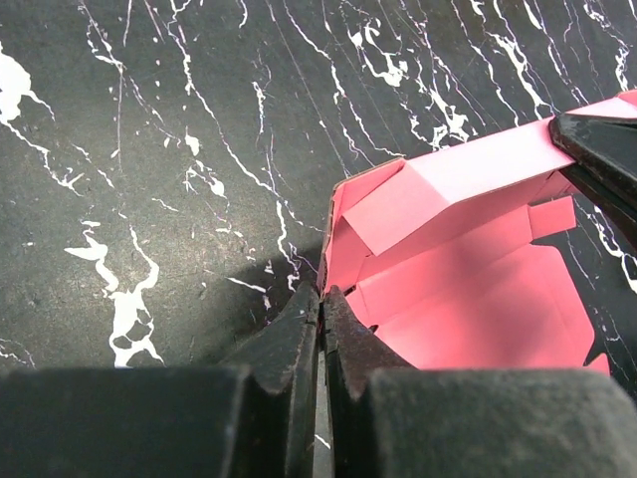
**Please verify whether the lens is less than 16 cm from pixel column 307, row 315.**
Yes.

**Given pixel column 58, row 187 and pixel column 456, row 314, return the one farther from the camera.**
Pixel column 456, row 314.

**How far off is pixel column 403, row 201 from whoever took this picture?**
14.0 cm.

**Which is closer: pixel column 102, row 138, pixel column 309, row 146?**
Pixel column 102, row 138.

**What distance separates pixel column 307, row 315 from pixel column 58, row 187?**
11.4 cm.

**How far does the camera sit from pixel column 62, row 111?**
16.9 cm.

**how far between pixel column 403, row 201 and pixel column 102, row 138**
12.2 cm.

